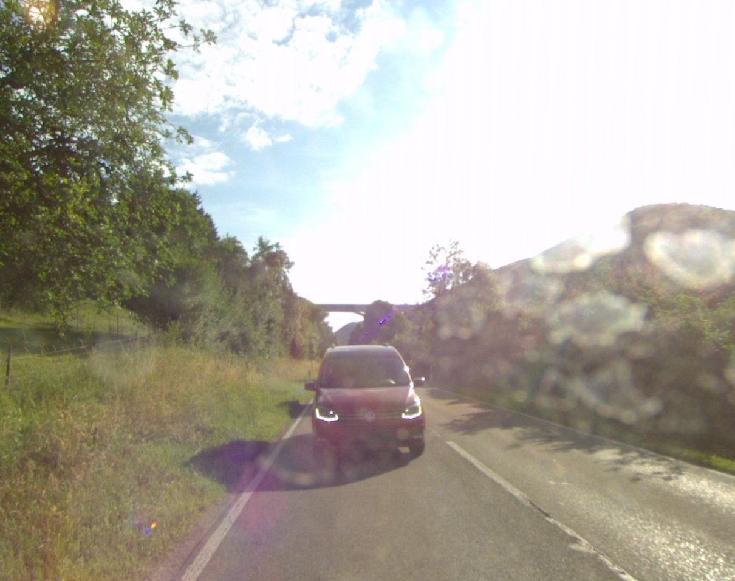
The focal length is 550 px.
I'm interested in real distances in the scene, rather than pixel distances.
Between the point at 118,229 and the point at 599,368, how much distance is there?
1337 cm

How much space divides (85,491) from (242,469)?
7.94 feet

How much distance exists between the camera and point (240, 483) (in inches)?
289

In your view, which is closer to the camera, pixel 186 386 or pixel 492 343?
pixel 186 386

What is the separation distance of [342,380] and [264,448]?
197 centimetres

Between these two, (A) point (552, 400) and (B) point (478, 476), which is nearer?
(B) point (478, 476)

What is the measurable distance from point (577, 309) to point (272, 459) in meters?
12.7

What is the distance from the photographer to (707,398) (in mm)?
12462

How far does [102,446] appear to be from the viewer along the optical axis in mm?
7840

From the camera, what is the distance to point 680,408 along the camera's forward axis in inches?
543

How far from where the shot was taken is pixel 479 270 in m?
56.2

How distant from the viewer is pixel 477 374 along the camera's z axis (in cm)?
3596

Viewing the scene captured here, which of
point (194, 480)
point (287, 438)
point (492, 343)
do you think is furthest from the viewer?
point (492, 343)

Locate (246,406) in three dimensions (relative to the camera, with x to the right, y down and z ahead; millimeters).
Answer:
(-3839, 3637, 16722)

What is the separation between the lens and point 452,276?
170ft

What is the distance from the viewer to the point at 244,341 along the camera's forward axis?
97.7ft

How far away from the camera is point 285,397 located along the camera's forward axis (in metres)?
18.5

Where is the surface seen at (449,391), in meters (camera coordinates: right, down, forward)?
(3.68, 4.75, 25.63)

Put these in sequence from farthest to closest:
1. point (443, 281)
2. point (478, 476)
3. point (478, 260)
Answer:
1. point (478, 260)
2. point (443, 281)
3. point (478, 476)

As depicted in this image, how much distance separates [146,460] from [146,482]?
1665 mm

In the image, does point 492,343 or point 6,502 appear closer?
point 6,502

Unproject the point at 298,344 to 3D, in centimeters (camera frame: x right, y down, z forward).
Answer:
(-911, 704, 6982)

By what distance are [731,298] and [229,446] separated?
43.0 ft
